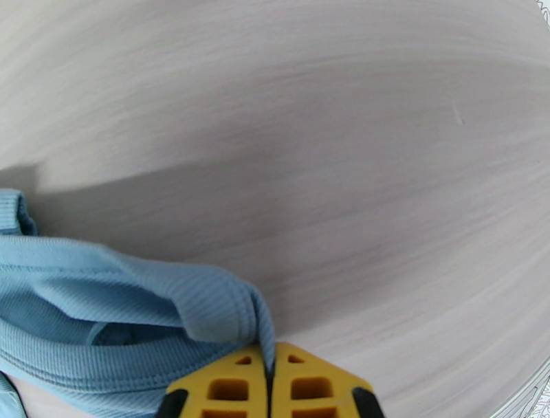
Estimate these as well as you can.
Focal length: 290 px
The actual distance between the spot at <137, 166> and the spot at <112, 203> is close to 17 millimetres.
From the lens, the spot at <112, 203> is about 95 millimetres away.
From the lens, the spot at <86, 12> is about 79 millimetres away.
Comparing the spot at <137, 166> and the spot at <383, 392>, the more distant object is the spot at <383, 392>.
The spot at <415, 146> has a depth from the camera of 104 millimetres.
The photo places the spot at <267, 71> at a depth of 94 millimetres.
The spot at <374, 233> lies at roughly 108 millimetres from the camera.
